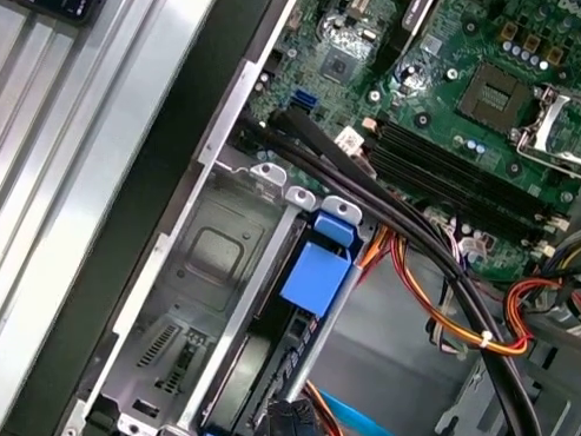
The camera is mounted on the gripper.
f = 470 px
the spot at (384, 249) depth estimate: 28.5 centimetres
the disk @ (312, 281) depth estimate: 19.7 centimetres
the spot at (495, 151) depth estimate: 34.4 centimetres
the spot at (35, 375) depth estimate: 17.4 centimetres
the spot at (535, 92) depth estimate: 34.2 centimetres
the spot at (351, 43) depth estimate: 33.6 centimetres
